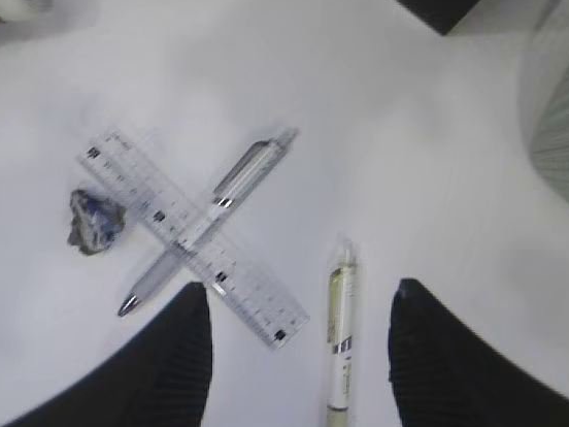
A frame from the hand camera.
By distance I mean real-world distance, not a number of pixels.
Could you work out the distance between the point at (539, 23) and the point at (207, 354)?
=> ~11.8 in
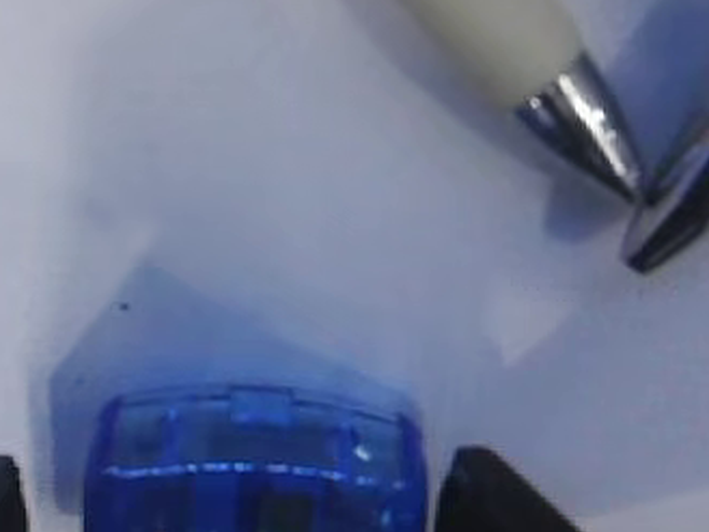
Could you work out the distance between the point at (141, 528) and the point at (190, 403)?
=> ~0.6 in
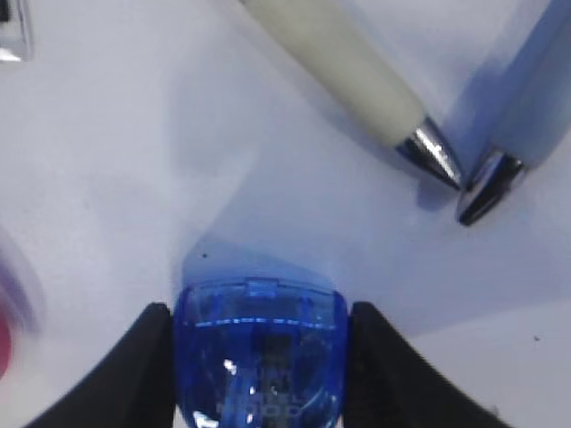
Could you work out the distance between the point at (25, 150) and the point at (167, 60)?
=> ~1.5 in
